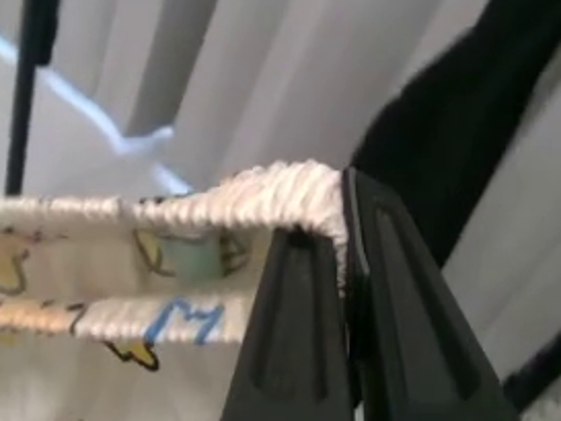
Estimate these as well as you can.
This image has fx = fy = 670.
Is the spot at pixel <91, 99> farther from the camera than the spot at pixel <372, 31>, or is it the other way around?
The spot at pixel <91, 99>
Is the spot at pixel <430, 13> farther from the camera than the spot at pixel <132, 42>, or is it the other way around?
The spot at pixel <132, 42>
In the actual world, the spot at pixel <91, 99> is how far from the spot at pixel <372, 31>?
Approximately 26.5 in
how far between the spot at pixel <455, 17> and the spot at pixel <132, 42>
Approximately 27.0 in
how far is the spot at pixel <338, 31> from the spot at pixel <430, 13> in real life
Approximately 7.1 in
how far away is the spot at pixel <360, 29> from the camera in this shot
Approximately 46.1 in
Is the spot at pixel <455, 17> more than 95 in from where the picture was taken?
No
